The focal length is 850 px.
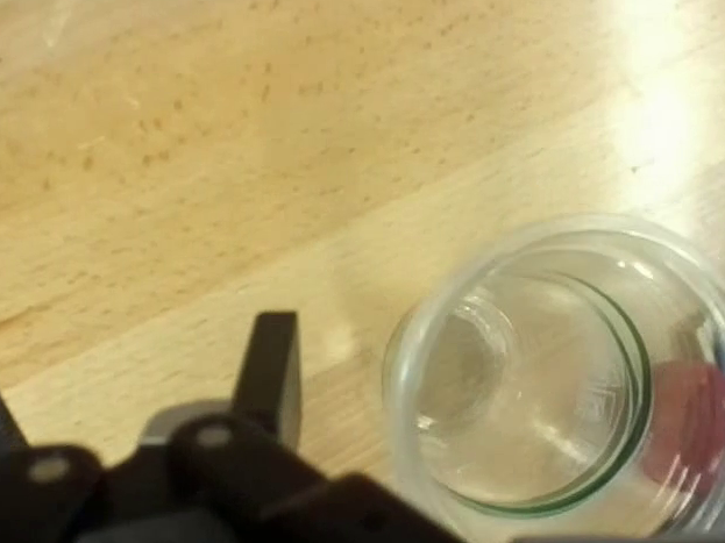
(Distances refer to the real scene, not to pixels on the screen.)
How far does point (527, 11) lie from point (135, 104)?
144mm

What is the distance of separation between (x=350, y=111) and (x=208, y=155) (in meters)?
0.051

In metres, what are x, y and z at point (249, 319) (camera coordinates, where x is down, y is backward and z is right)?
(0.016, -0.291, -0.038)

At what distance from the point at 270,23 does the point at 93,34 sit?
5.7 centimetres

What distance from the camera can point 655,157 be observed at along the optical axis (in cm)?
32.8

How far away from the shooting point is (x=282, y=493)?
0.095 m

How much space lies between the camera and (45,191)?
0.277m

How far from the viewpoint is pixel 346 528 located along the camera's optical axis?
0.278ft

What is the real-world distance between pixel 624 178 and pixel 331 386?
137 mm

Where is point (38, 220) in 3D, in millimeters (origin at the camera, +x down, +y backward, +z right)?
(-16, -277, -102)

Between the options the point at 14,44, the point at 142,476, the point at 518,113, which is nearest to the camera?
the point at 142,476

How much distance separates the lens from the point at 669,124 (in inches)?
12.96

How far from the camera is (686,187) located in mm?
330

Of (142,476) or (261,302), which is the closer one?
(142,476)

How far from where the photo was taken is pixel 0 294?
273 millimetres

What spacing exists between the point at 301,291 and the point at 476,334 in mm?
63

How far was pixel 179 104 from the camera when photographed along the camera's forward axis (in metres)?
0.287

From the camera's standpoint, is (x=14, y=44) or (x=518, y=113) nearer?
(x=14, y=44)

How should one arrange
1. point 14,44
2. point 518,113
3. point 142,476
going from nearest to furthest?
point 142,476
point 14,44
point 518,113

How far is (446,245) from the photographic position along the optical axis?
0.307 metres

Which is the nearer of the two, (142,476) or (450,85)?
(142,476)

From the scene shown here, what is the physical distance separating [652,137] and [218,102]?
0.538ft

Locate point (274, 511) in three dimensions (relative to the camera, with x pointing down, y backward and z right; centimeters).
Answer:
(2.5, -9.0, -0.9)
